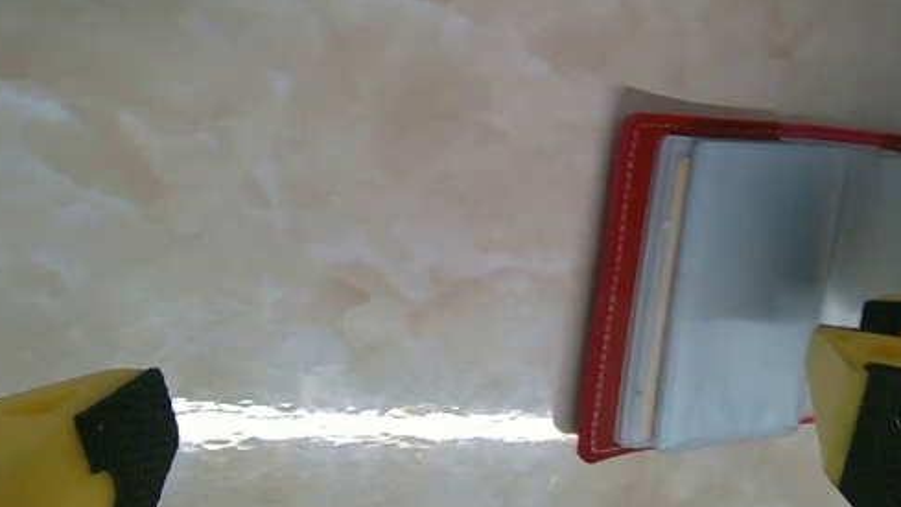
<question>In the left-right direction, how far is the holder at pixel <608, 288> from the fingers?</question>
<answer>2.4 cm to the right</answer>
<question>How much more forward travel do the fingers need to be level with the holder at pixel <608, 288>?</question>
<answer>roughly 10.0 cm</answer>
